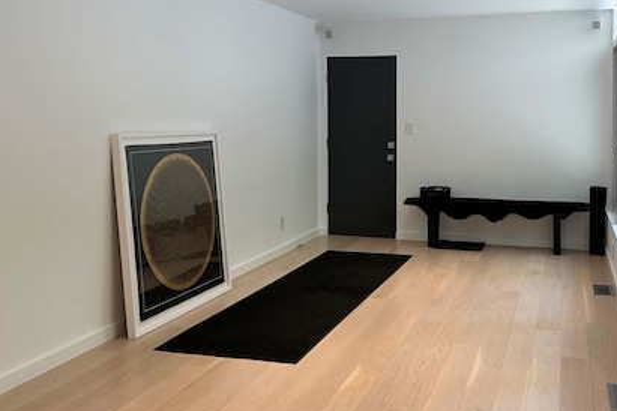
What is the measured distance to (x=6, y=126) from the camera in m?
3.75

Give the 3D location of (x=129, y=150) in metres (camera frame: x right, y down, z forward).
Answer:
(-1.05, -0.32, 4.64)

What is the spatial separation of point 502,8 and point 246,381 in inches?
189

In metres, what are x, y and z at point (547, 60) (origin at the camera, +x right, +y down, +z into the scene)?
(2.31, -1.40, 7.43)

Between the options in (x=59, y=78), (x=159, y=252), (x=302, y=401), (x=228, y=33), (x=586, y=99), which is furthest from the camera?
(x=586, y=99)

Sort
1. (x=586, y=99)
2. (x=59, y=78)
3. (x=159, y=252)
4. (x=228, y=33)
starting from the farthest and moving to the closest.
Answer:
(x=586, y=99) > (x=228, y=33) > (x=159, y=252) > (x=59, y=78)

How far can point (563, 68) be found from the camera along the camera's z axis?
7.39 meters

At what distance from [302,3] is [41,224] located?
3.66 meters

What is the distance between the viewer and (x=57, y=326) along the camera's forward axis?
4.13m

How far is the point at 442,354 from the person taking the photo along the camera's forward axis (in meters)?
4.10

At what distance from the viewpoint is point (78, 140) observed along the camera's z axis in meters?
4.28

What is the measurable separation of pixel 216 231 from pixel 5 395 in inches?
86.6

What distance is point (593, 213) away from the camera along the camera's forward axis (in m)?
7.10

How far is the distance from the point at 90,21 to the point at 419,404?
8.98ft

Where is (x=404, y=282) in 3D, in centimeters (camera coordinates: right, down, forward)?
(75, 61, 599)

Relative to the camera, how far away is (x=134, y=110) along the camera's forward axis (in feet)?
15.7

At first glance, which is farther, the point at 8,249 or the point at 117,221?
the point at 117,221

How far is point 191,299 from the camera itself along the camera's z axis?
520 cm

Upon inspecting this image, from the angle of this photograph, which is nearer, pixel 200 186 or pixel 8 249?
pixel 8 249

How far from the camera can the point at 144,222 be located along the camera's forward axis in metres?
4.72

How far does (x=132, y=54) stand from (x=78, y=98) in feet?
2.07

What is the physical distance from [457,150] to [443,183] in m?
0.37
